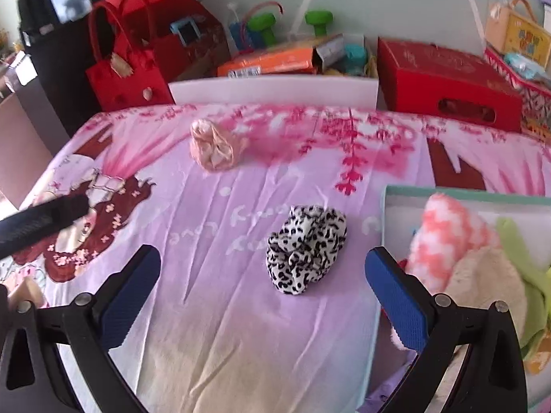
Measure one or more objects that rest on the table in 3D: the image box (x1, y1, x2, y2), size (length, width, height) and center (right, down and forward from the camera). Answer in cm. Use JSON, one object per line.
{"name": "leopard print scrunchie", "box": [266, 206, 347, 295], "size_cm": [8.0, 5.0, 4.1], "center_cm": [2.7, 3.3, 20.4]}

